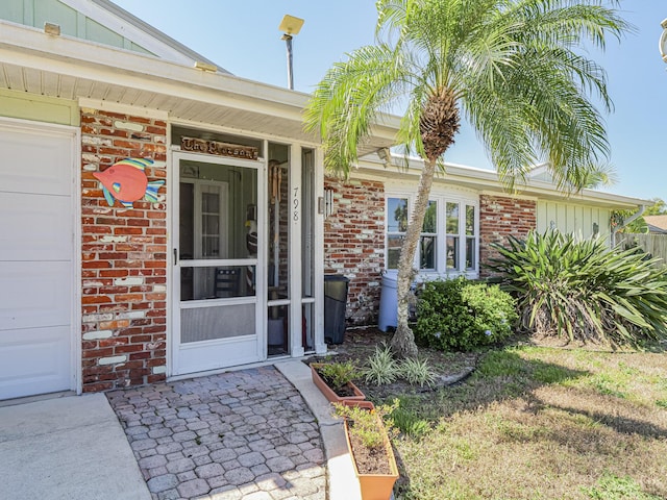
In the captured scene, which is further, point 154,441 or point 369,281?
point 369,281

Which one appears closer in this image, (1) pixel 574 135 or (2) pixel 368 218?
(1) pixel 574 135

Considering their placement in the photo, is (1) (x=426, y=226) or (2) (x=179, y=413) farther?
(1) (x=426, y=226)

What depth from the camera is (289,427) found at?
10.4 ft

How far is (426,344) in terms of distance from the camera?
570cm

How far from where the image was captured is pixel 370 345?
5.71m

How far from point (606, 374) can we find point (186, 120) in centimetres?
534

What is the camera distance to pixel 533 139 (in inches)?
179

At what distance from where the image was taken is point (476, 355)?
5344 mm

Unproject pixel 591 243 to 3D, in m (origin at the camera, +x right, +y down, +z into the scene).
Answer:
(4.15, -0.11, 6.60)

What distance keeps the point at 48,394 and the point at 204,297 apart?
5.13ft

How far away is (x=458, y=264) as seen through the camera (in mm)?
8383

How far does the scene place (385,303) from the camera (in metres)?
6.71

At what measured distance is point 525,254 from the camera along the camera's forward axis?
6.99m

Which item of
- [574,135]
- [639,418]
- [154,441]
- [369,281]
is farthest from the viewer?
[369,281]

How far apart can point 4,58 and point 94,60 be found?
1.83ft

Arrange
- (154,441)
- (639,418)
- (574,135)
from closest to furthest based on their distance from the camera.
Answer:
(154,441) → (639,418) → (574,135)

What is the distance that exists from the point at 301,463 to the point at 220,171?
3018mm

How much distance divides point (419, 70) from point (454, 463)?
3.74 meters

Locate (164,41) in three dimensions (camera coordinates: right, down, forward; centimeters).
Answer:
(-181, -223, 438)

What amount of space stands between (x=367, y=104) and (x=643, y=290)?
5089mm

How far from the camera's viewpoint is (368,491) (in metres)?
2.25

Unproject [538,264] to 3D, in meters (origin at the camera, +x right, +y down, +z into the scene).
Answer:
(3.35, 0.23, 6.71)
